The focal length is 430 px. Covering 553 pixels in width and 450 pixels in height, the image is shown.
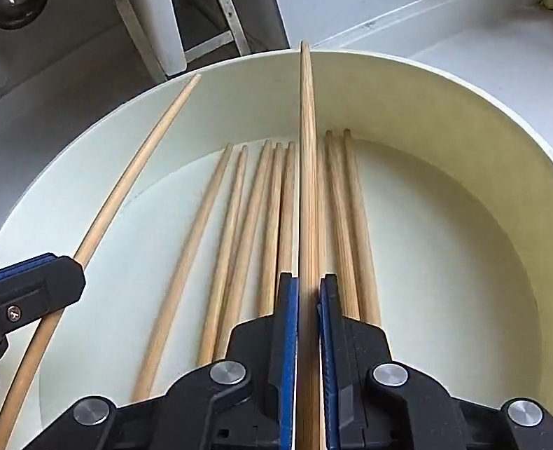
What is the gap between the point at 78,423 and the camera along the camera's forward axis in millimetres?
67

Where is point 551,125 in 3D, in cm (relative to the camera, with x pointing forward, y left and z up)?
(25.1, -19.3, 6.7)

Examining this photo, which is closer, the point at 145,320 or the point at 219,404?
the point at 219,404

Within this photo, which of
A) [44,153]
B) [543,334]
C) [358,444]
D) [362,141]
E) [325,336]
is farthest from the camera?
[44,153]

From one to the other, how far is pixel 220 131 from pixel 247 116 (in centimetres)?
2.1

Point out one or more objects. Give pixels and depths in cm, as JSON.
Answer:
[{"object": "basin floor", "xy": [262, 216], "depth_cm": 23.9}]

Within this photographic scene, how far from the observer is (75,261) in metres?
0.151

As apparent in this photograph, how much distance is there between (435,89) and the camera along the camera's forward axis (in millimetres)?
195

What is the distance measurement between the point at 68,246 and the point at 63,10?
33.8 cm

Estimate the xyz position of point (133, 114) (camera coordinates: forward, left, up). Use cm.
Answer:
(24.9, 8.9, 6.6)

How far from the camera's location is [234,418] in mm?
74

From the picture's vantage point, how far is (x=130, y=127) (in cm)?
25.2

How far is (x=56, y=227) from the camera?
0.241 meters

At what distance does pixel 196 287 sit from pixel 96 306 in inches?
2.58

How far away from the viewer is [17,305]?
12.2cm

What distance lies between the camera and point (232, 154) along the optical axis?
0.277 metres

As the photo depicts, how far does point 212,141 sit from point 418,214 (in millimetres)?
141

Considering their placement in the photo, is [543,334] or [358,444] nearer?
[358,444]
